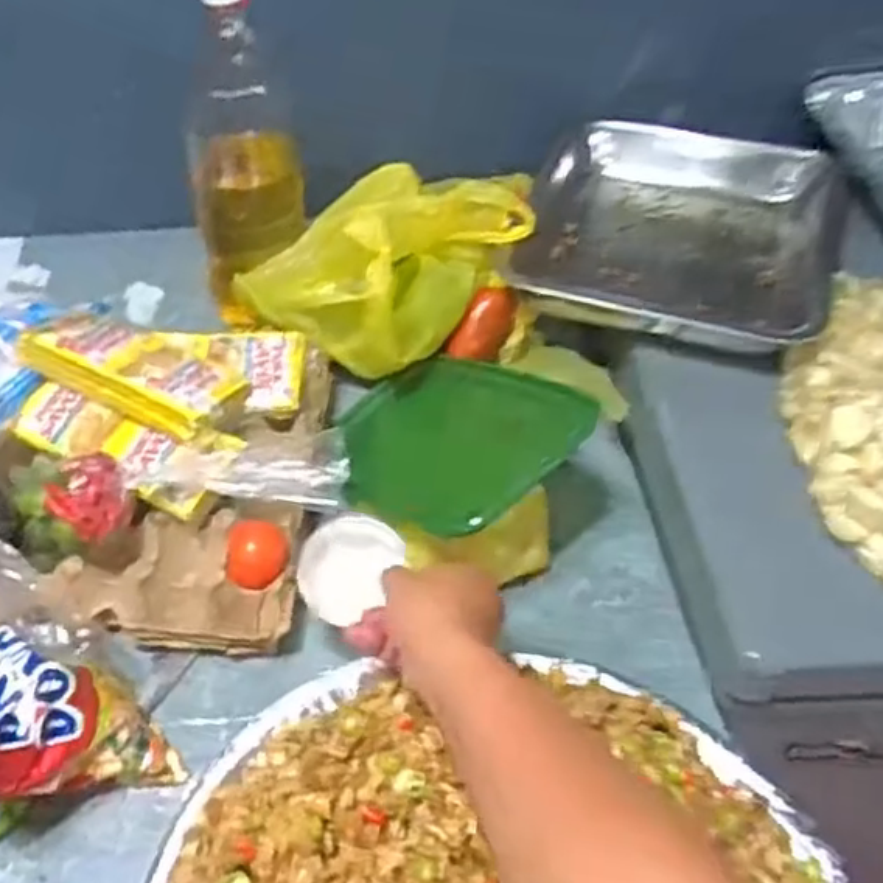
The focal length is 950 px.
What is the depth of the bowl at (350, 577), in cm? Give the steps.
Edges: (373, 517), (319, 619)
Physical size ≈ 7.3 cm
Size in the image = √((373 - 319)² + (619 - 517)²) = 115 px
Depth = focal length · physical size / size in the image = 950 · 7.3 / 115 = 60.3 cm
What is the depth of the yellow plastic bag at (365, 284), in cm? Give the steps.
Edges: (314, 343), (522, 175)
Physical size ≈ 21.5 cm
Size in the image = √((522 - 314)² + (343 - 175)²) = 267 px
Depth = focal length · physical size / size in the image = 950 · 21.5 / 267 = 76.5 cm
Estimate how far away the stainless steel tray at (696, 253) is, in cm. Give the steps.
Edges: (532, 207), (839, 255)
Physical size ≈ 26.7 cm
Size in the image = √((839 - 532)² + (255 - 207)²) = 311 px
Depth = focal length · physical size / size in the image = 950 · 26.7 / 311 = 81.6 cm
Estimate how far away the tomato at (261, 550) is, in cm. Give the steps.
Edges: (257, 518), (257, 591)
Physical size ≈ 4.8 cm
Size in the image = 591 - 518 = 73 px
Depth = focal length · physical size / size in the image = 950 · 4.8 / 73 = 62.5 cm
